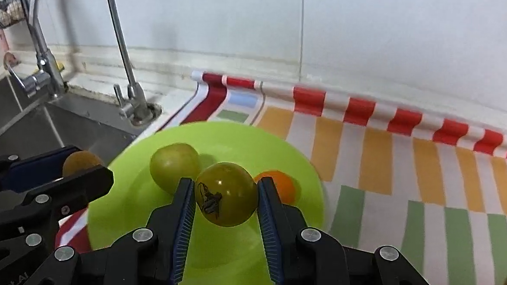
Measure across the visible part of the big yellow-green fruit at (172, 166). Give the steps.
Actual size ≈ 5.0 cm
Opposite edges: (153, 180), (196, 150)
Size in pixels = sqrt((196 - 153)^2 + (180 - 150)^2) = 52 px
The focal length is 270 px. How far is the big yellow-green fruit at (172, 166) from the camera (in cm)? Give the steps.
Distance = focal length * actual size / size in pixels = 270 * 5.0 / 52 = 26.0 cm
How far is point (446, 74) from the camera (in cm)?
25.0
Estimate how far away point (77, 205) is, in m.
0.115
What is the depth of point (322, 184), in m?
0.255
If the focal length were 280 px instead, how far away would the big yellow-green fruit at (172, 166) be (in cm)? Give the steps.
Distance = focal length * actual size / size in pixels = 280 * 5.0 / 52 = 26.9 cm
